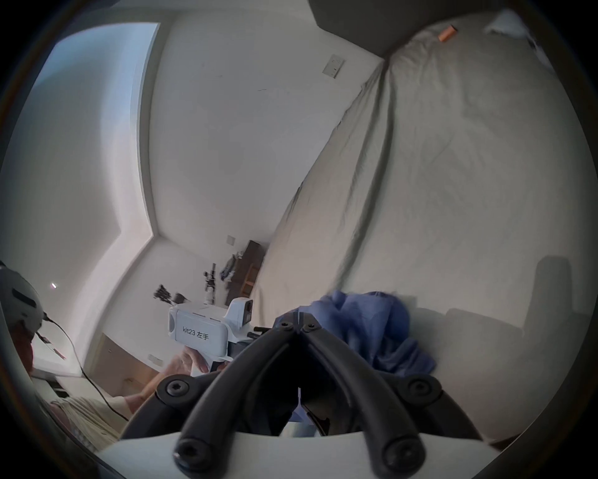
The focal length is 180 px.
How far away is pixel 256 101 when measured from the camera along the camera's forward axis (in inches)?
41.96

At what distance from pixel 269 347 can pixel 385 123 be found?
0.476m

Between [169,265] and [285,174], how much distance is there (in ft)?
7.643

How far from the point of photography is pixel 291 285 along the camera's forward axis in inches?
20.36

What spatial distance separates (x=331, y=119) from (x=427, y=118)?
115.1 centimetres

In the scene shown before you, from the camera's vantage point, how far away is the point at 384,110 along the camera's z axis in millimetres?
366

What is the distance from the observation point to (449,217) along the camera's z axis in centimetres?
13.0

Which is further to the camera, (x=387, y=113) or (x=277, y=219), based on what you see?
(x=277, y=219)

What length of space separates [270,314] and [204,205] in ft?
5.779

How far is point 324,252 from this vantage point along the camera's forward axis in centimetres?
40.1

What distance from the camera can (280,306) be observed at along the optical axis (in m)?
0.529

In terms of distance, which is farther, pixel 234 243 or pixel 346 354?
pixel 234 243

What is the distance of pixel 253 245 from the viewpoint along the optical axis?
2148 millimetres

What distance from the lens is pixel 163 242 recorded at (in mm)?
2448

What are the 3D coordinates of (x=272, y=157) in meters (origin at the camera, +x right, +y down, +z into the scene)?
(-0.225, -0.702, 1.393)

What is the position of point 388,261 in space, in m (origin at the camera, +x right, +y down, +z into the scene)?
(0.109, 0.026, 0.198)

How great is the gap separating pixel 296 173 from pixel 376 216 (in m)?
1.331

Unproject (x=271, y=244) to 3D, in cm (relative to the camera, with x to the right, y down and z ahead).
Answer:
(-27.3, 5.0, 172.6)

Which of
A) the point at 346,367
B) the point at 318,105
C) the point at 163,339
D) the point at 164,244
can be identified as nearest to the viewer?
the point at 346,367

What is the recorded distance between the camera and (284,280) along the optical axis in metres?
0.622

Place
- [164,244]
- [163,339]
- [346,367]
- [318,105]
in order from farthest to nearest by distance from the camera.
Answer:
1. [164,244]
2. [163,339]
3. [318,105]
4. [346,367]

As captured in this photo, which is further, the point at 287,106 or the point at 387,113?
the point at 287,106

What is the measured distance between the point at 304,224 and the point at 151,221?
272.4 cm
